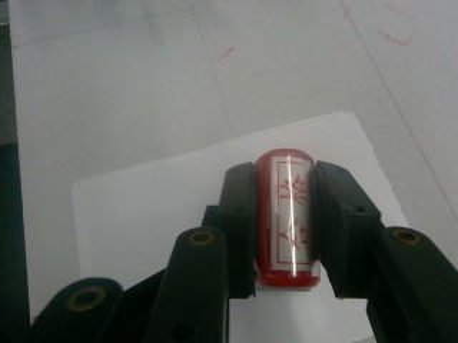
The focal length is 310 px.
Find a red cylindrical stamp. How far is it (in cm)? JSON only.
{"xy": [285, 260], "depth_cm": 8.3}
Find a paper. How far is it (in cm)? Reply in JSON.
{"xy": [140, 203], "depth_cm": 14.8}
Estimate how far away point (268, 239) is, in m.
0.086
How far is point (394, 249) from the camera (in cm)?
6.6
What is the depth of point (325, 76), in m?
0.178
